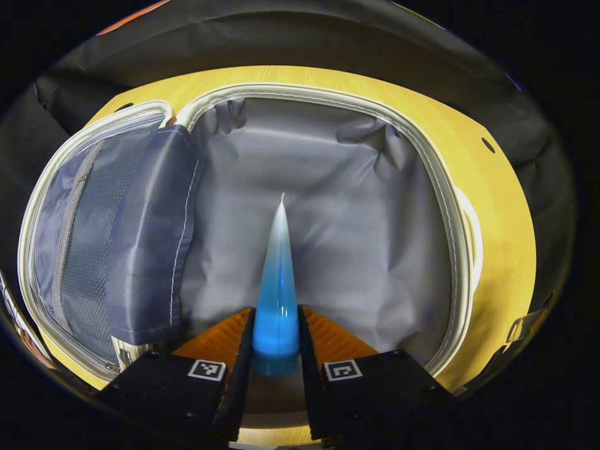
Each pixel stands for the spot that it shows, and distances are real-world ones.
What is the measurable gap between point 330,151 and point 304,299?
0.166m

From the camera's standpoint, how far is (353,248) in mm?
170

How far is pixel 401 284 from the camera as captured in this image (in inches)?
5.88

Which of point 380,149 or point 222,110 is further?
point 380,149

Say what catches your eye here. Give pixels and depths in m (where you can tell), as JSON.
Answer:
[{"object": "white suitcase", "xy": [455, 206]}, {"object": "blue tube", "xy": [276, 294], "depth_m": 0.119}]

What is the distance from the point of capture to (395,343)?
12.4cm

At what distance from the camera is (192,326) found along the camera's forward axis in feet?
0.397

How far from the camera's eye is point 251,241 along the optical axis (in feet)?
0.520

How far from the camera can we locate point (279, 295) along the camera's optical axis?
0.119 m

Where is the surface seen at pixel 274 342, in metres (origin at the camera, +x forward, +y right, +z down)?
(0.100, -0.014, 0.080)

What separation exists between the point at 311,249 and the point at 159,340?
13.9 cm

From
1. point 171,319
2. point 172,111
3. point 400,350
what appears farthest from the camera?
point 172,111

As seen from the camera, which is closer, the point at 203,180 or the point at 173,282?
the point at 173,282

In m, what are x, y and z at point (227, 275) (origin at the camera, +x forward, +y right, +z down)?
(0.146, -0.056, 0.045)

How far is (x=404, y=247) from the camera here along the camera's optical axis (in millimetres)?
159

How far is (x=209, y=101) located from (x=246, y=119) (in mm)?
52

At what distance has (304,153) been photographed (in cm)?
19.5

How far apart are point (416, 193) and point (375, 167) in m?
0.063
